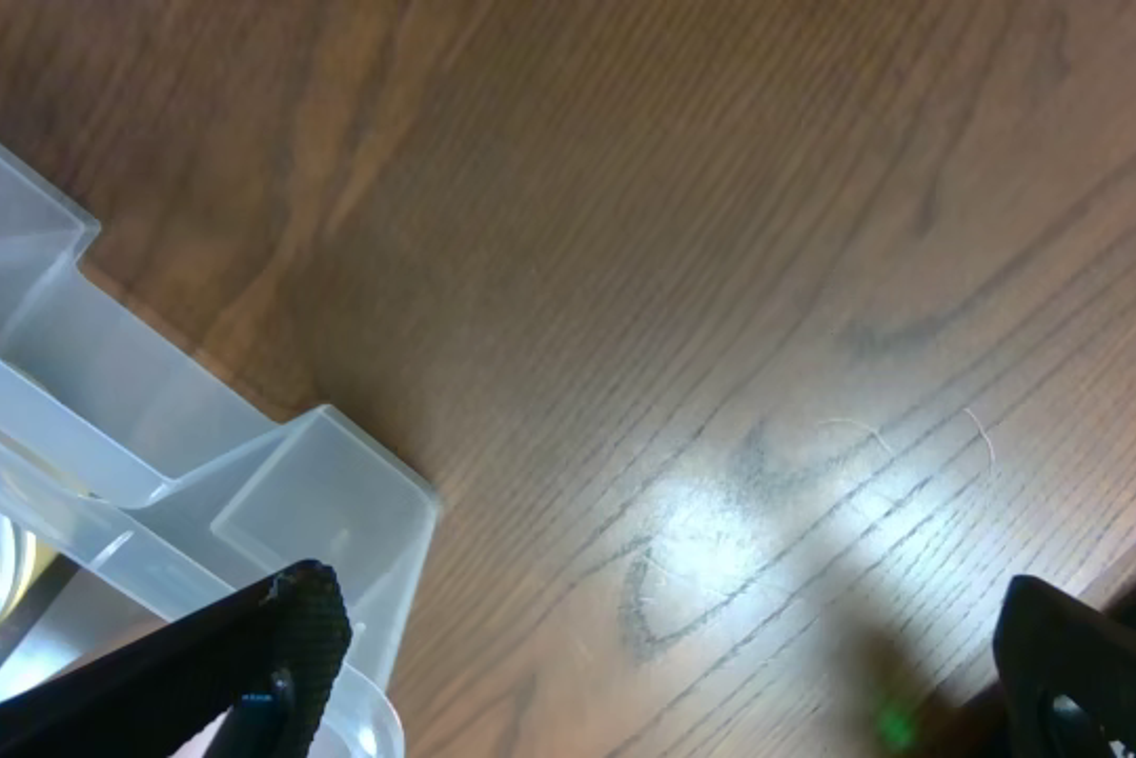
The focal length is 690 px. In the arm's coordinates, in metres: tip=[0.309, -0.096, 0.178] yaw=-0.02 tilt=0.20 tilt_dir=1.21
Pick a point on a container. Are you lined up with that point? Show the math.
Container: at (184, 493)
Going straight down, the gripper lands at: (632, 350)
Offset right in the image ~ -0.188 m
Offset up in the image ~ -0.060 m
Image right, in the arm's axes = (cos(yaw), sin(yaw)) = (cos(-0.02), sin(-0.02)) = (1.000, -0.020)
Image up, in the arm's axes = (-sin(yaw), cos(yaw)) = (0.020, 1.000)
Move = offset right * image right + offset up * image up = -0.188 * (1.000, -0.020) + (-0.060) * (0.020, 1.000) = (-0.189, -0.056) m
New position = tip + move = (0.309, -0.096) + (-0.189, -0.056) = (0.120, -0.152) m
Distance to move = sqrt((-0.189)**2 + (-0.056)**2) = 0.197 m
Lined up (within 0.02 m)? 0.197 >= 0.02, so no
